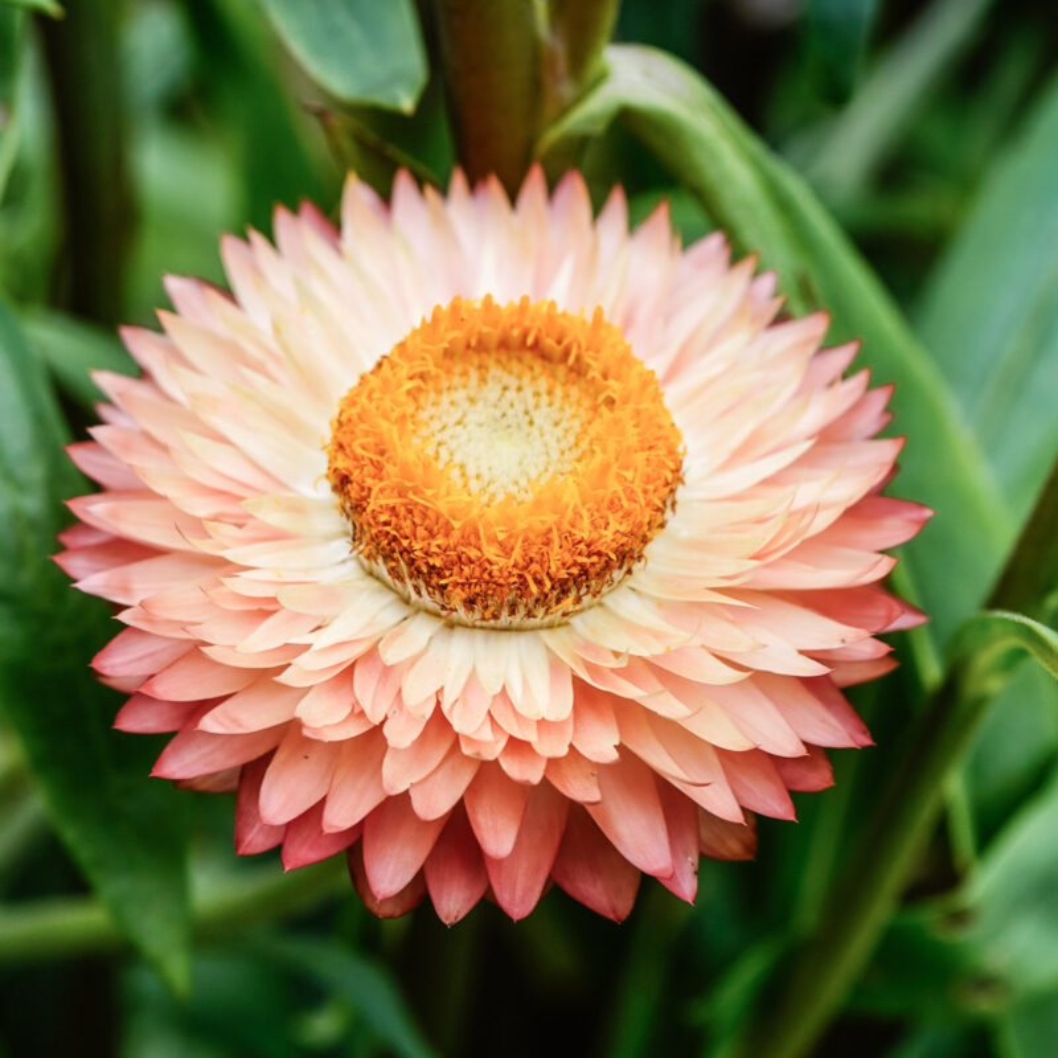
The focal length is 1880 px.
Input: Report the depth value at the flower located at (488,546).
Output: Estimated at 12.0 centimeters.
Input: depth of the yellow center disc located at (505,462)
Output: About 12.7 centimeters.
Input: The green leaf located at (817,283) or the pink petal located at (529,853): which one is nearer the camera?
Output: Closer: the pink petal
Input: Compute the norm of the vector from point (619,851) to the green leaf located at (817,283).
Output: About 5.2 centimeters.
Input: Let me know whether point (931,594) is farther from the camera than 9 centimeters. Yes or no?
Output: Yes
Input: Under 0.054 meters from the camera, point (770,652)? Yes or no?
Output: No
